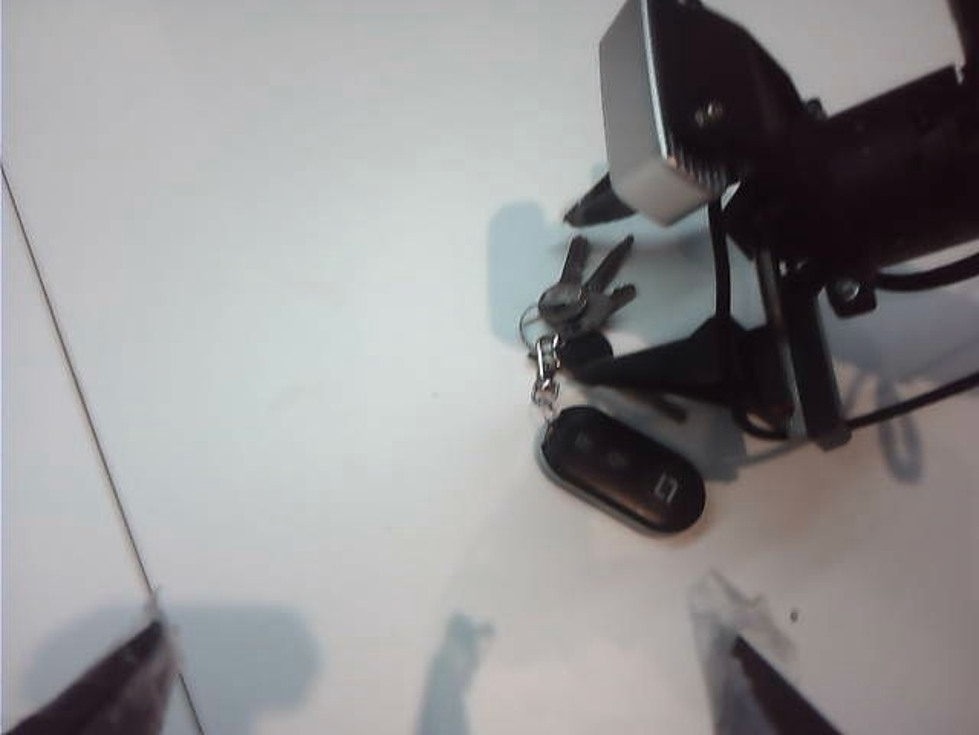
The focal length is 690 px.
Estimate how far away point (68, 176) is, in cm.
31.2
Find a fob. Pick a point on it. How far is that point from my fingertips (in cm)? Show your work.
Where the fingertips would meet: pixel (434, 648), depth ≈ 9.5 cm
Fob: pixel (620, 470), depth ≈ 26.9 cm
Forward = object depth - fingertip depth = 26.9 - 9.5 = 17.4 cm
Right of the fingertips ≈ 5.5 cm
Down from the fingertips ≈ 0.1 cm
Distance = sqrt(forward^2 + right^2 + down^2) = sqrt(17.4^2 + 5.5^2 + 0.1^2) = 18.2 cm
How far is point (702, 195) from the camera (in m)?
0.190
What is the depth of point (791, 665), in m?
0.262
